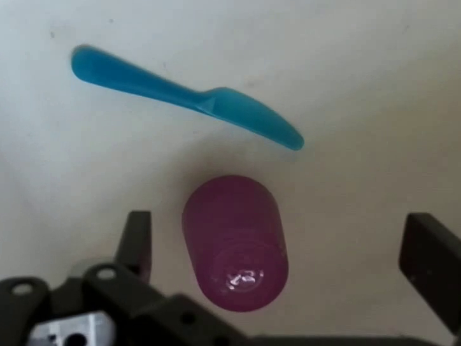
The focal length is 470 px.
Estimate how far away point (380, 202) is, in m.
0.369
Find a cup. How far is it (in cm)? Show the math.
Position in the image: (235, 243)
Edges: (190, 255), (282, 232)
Apparent size = √((282 − 190)² + (255 − 232)²) = 95 px
Physical size ≈ 6.3 cm
Depth = focal length × physical size / apparent size = 470 × 6.3 / 95 = 31.2 cm
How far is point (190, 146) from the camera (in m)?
0.353
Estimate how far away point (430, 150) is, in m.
0.357
